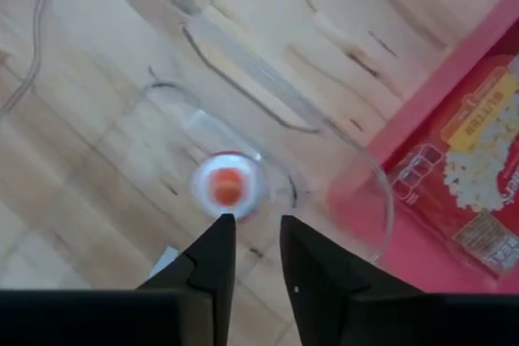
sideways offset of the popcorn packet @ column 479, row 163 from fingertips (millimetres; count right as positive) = 158
